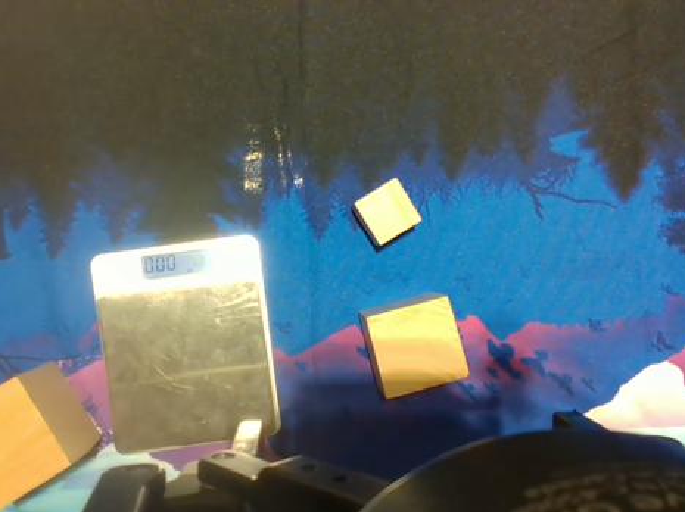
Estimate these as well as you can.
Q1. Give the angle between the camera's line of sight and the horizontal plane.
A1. 86 deg

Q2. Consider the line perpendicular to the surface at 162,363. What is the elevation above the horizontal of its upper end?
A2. 89 deg

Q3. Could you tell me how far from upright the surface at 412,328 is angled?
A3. 87 deg

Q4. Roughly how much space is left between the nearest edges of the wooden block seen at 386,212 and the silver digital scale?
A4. 6.3 centimetres

